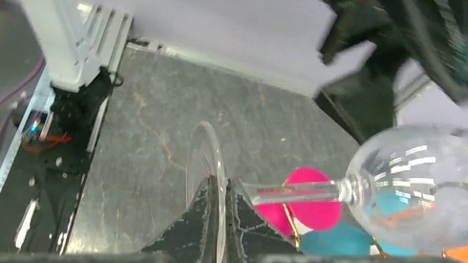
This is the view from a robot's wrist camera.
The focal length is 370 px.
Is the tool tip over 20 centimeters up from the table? yes
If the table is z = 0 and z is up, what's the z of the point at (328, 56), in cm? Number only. 45.3
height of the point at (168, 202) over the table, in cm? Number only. 0.0
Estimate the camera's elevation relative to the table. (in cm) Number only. 61.8
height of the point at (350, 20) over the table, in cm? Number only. 49.1
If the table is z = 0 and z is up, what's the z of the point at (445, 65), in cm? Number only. 52.0
